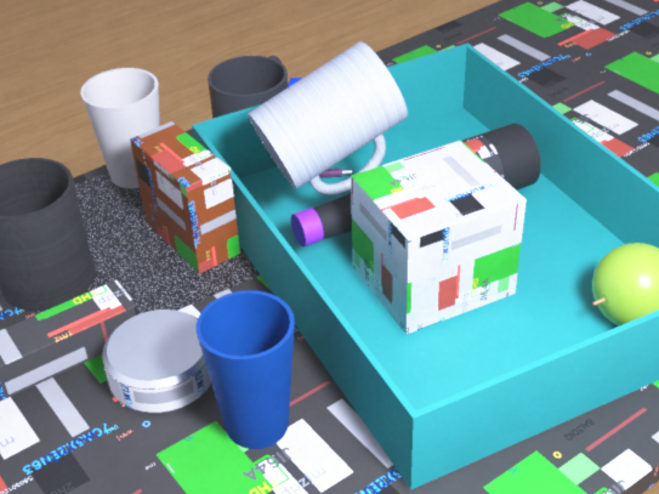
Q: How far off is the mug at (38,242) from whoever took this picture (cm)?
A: 80.2 centimetres
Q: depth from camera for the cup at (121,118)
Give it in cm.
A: 91.6 centimetres
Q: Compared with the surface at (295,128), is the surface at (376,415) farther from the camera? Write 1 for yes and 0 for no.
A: 0
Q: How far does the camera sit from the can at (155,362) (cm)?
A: 74.9 centimetres
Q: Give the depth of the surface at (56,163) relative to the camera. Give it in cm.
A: 83.9 centimetres
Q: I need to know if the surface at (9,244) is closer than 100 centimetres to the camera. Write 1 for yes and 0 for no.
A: 1
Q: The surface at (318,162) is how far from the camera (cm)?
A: 83.6 centimetres
